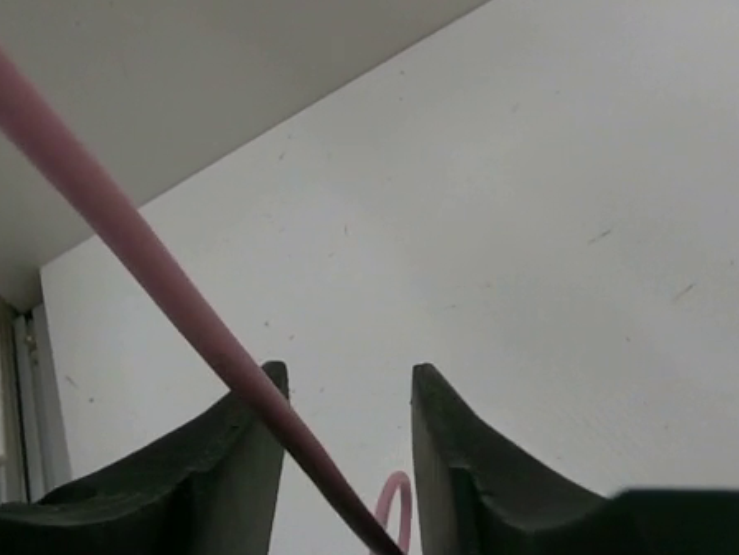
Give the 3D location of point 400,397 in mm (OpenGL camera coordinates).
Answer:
(18, -71, -382)

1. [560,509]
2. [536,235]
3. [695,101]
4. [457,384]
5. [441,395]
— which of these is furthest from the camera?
[695,101]

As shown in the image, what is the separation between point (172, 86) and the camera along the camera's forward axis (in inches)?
21.43

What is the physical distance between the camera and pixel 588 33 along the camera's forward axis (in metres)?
0.546

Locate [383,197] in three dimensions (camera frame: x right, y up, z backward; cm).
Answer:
(1.1, 6.1, -49.8)

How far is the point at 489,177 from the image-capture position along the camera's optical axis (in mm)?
475

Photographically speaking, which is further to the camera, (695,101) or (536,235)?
(695,101)

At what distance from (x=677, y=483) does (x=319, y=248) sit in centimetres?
28.5

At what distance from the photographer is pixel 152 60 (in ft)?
1.727

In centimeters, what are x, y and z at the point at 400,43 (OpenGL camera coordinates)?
(2.9, 22.1, -61.8)

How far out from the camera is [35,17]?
0.472 meters

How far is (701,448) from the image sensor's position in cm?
30.9

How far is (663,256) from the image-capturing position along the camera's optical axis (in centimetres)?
38.5

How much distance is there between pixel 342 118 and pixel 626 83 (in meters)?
0.236

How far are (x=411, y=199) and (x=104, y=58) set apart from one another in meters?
0.265

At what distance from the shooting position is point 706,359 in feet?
1.105

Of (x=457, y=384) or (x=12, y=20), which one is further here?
(x=12, y=20)

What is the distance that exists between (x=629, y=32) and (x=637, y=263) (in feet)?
0.799

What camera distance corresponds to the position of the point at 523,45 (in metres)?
0.564

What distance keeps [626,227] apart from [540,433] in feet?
0.496

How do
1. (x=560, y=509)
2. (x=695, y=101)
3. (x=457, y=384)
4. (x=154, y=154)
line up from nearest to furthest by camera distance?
(x=560, y=509) → (x=457, y=384) → (x=695, y=101) → (x=154, y=154)

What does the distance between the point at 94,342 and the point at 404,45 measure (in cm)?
38.5

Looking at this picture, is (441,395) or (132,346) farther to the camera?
(132,346)
